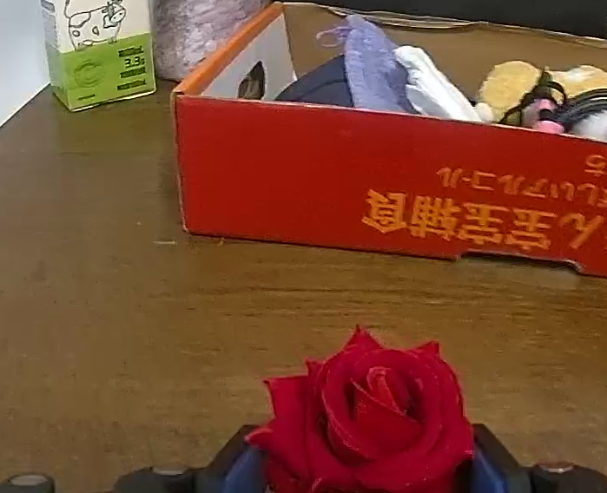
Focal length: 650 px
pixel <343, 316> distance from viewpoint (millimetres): 262
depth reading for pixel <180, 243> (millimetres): 308
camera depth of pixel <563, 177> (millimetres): 260
